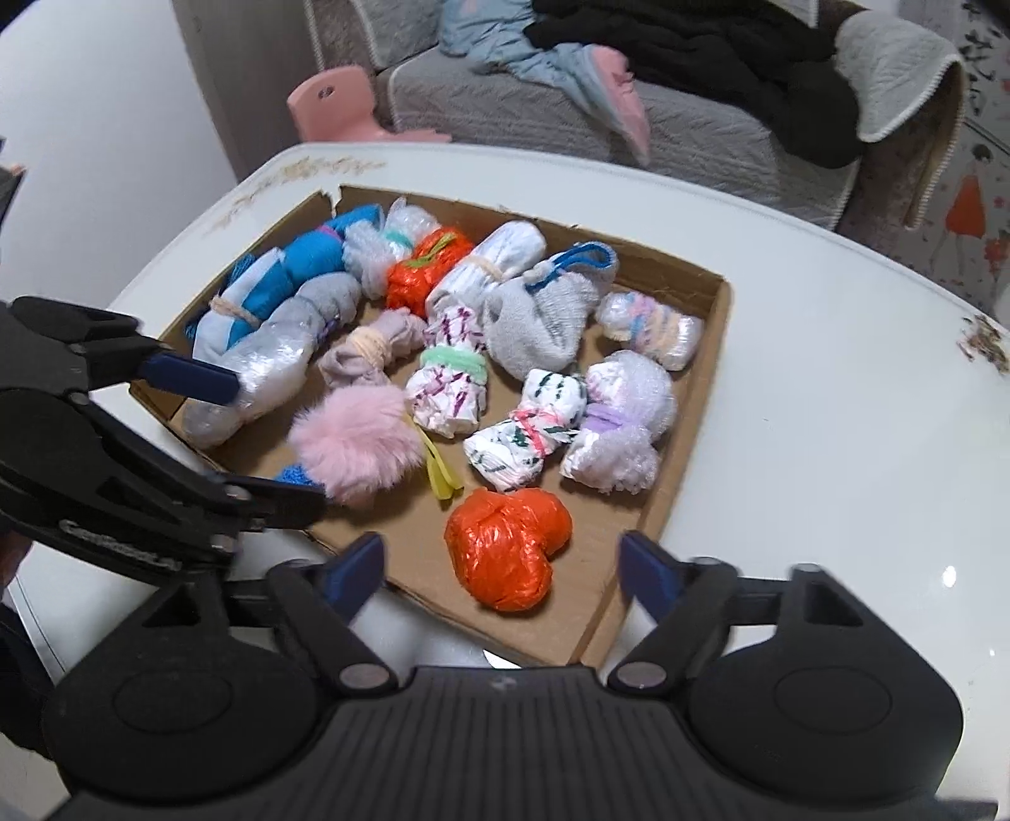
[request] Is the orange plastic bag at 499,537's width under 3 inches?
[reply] yes
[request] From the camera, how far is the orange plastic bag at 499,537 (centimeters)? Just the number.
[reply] 16.8
